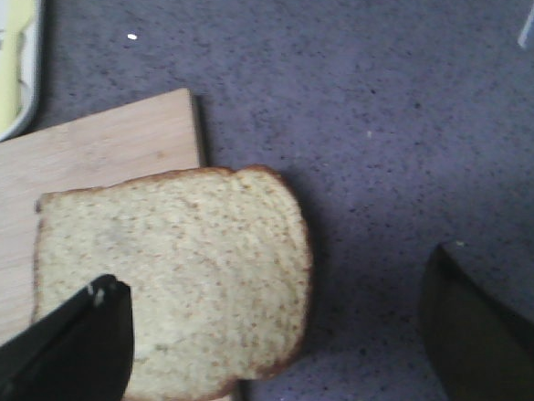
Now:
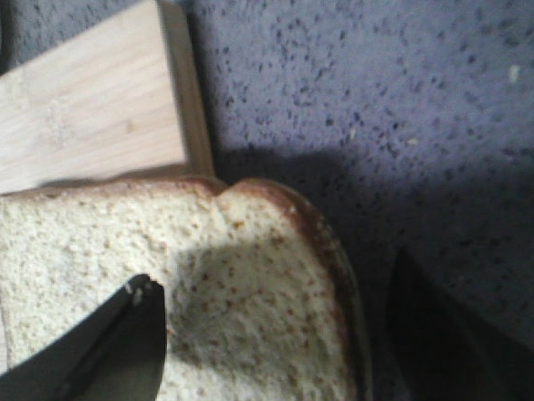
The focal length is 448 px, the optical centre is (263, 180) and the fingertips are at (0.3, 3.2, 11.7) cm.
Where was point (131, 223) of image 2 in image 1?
[174, 194]
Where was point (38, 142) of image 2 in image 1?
[74, 169]
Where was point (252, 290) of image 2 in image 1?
[254, 218]
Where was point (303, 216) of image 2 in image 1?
[283, 180]
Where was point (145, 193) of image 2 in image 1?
[187, 175]
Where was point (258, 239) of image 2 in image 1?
[259, 192]
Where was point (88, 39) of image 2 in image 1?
[132, 107]
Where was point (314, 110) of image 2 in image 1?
[273, 152]
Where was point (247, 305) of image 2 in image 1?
[251, 227]
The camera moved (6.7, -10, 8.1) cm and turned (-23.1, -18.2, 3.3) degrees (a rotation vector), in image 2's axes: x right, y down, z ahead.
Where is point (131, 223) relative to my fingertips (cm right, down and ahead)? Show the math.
In image 1: (174, 194)
Lens distortion: small
With the camera's turn undone = (174, 194) rotated by (23.1, 18.2, -3.3) degrees = (314, 6)
Disparity in y = 6 - 223 = -217 px
Pixels from centre = 6 - 180 = -174 px
Depth = (focal length × move down - pixels from centre × move ahead) / disparity = (448 × (-10) - (-174) × 8.1) / (-217) = (-4480 - (-1409.4)) / (-217) = -3070.6 / (-217) = 14.2 cm
Right of the camera = (x - centre x) × depth / focal length = (131 - 263) × 14.2 / 448 = -4.2 cm
Down from the camera = (y - centre y) × depth / focal length = (223 - 180) × 14.2 / 448 = 1.4 cm
Offset = (right, down, depth) - fingertips = (-4.2, 1.4, 14.2) - (0.3, 3.2, 11.7) = (-4.5, -1.8, 2.5) cm
Between the fingers? no
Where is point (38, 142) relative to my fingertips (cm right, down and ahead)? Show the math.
In image 1: (74, 169)
Lens distortion: small
With the camera's turn undone = (74, 169) rotated by (23.1, 18.2, -3.3) degrees = (213, -9)
Disparity in x = 213 - 38 = 175 px
Pixels from centre = 213 - 263 = -50 px
Depth = (focal length × move right - pixels from centre × move ahead) / disparity = (448 × 6.7 - (-50) × 8.1) / 175 = (3001.6 - (-405)) / 175 = 3406.6 / 175 = 19.5 cm
Right of the camera ≈ -9.6 cm
Down from the camera ≈ -1.6 cm
Offset = (right, down, depth) - fingertips = (-9.6, -1.6, 19.5) - (0.3, 3.2, 11.7) = (-9.9, -4.8, 7.8) cm
Between the fingers? no
